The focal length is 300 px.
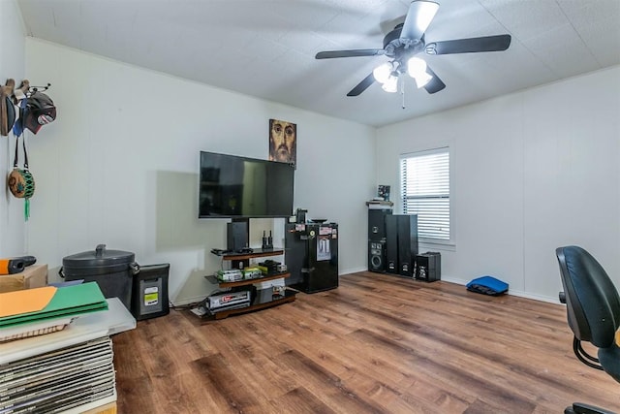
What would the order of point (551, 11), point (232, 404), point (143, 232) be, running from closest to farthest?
1. point (232, 404)
2. point (551, 11)
3. point (143, 232)

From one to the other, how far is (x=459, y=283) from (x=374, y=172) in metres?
2.36

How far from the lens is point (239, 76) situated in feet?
11.1

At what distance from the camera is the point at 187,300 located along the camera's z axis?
343 cm

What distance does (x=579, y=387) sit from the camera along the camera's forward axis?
6.08ft

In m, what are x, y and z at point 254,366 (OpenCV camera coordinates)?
(-0.39, 1.12, 2.11)

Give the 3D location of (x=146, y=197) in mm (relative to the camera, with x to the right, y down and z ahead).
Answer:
(-1749, -104, 3199)

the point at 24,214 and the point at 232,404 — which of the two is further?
the point at 24,214

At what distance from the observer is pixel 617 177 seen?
3.12 metres

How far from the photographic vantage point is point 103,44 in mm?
2738

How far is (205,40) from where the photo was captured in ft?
8.80

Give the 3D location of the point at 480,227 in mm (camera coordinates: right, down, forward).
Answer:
(2393, 285, 4180)

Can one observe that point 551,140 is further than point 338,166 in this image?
No

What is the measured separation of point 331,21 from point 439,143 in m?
2.95

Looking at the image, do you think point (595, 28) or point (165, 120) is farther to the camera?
point (165, 120)

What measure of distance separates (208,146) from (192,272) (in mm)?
1509

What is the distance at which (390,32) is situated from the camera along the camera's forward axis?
2289 millimetres

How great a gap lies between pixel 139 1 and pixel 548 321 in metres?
4.51

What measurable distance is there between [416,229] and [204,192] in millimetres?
3373

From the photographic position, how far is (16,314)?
28.1 inches

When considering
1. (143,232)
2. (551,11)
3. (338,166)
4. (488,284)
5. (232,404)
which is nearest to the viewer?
(232,404)

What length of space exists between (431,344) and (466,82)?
2956 mm

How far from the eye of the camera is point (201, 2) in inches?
86.3
